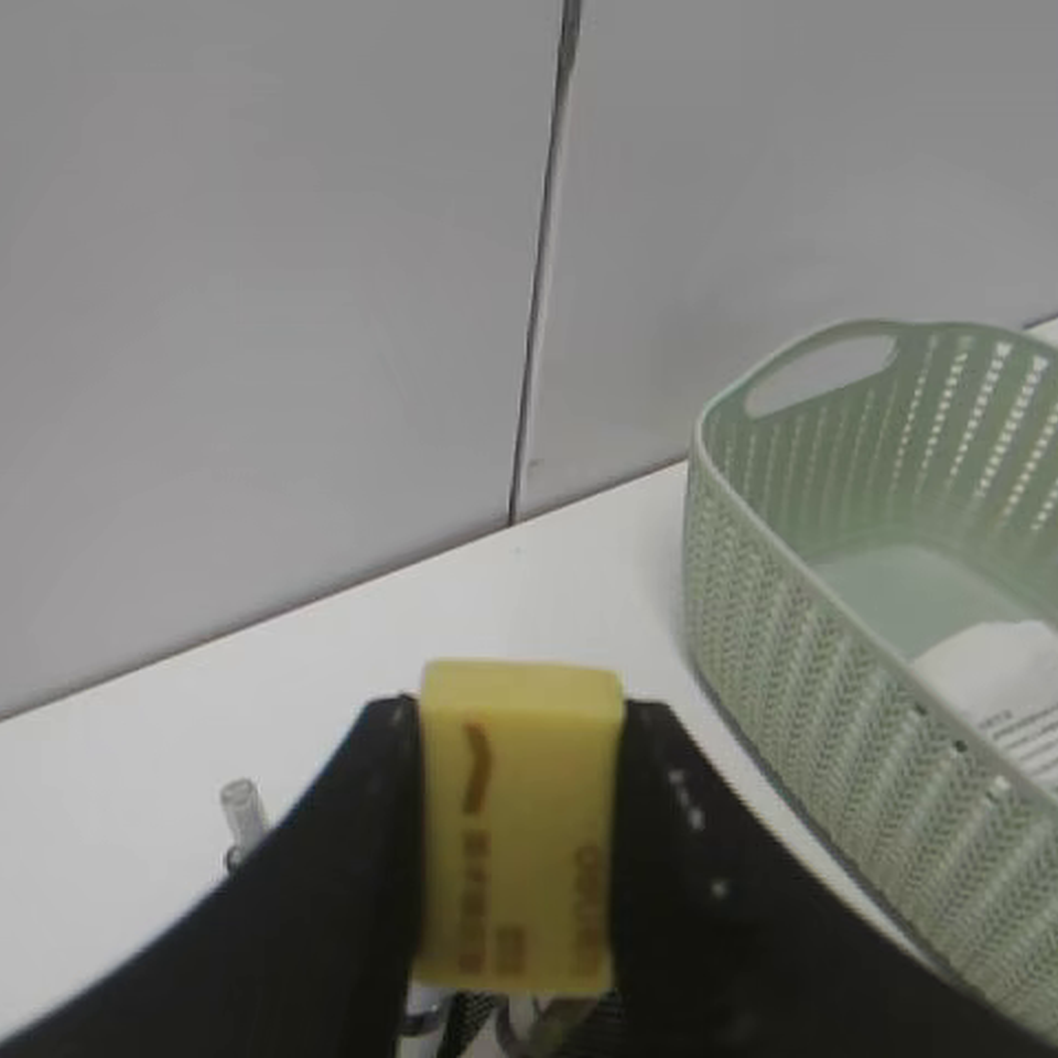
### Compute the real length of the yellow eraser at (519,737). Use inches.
Approximately 1.3 inches.

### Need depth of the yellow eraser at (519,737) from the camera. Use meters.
The yellow eraser at (519,737) sits about 0.106 meters away.

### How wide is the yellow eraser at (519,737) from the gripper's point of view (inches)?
0.7 inches or so.

